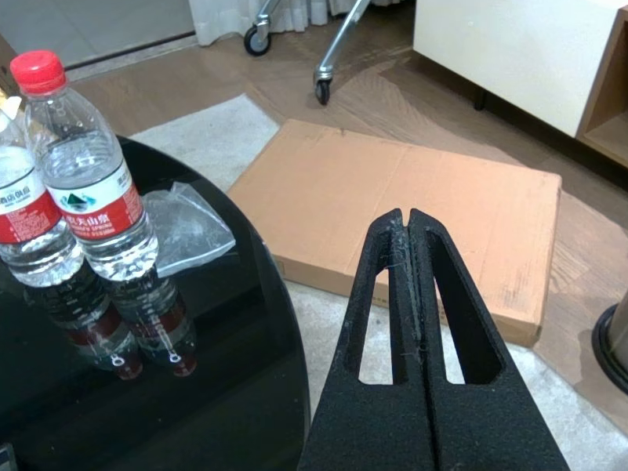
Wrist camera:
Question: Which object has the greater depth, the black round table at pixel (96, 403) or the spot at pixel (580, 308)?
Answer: The spot at pixel (580, 308).

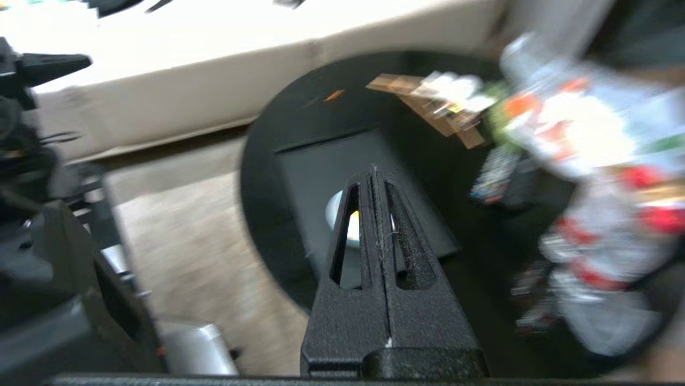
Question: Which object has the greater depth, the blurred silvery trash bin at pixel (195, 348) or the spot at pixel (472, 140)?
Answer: The spot at pixel (472, 140).

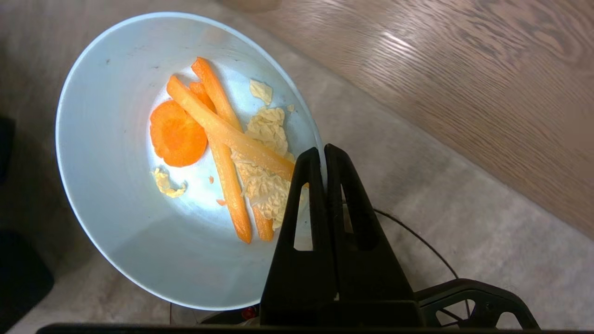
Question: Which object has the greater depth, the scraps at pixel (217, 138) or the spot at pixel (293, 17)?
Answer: The spot at pixel (293, 17).

